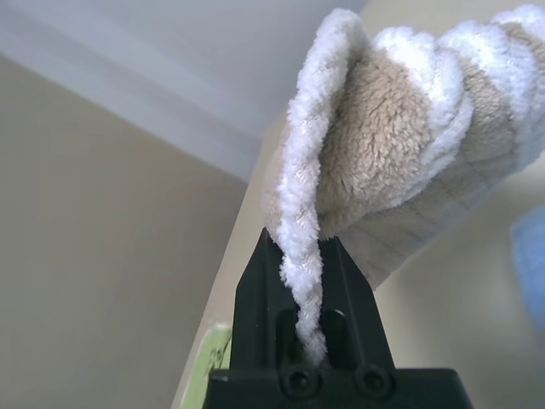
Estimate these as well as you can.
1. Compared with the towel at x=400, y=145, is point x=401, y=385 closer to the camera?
Yes.
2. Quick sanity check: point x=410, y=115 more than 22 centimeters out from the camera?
No.
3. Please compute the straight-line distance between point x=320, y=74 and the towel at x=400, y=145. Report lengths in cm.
2.9 centimeters.
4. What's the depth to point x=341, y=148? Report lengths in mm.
97 millimeters.
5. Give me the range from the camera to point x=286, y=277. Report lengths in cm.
8.2 centimeters.
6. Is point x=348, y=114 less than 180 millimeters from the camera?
Yes.
